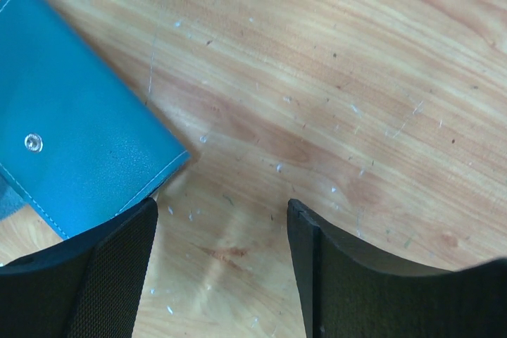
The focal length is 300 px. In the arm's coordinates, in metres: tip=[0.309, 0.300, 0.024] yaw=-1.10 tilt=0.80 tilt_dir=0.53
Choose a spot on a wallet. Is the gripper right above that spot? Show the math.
Wallet: at (58, 120)
Spot straight below the gripper: (222, 205)
Offset right in the picture ≈ -0.075 m
Offset up in the picture ≈ 0.042 m
Picture right, in the arm's axes = (cos(yaw), sin(yaw)) = (cos(-1.10), sin(-1.10)) = (0.454, -0.891)
Picture up, in the arm's axes = (-sin(yaw), cos(yaw)) = (0.891, 0.454)
Move = offset right × picture right + offset up × picture up = -0.075 × (0.454, -0.891) + 0.042 × (0.891, 0.454) = (0.003, 0.086) m
New position = tip + move = (0.309, 0.300) + (0.003, 0.086) = (0.312, 0.386) m
Length of the move = √(0.003² + 0.086²) = 0.086 m
Lined up (within 0.02 m)? 0.086 ≥ 0.02, so no
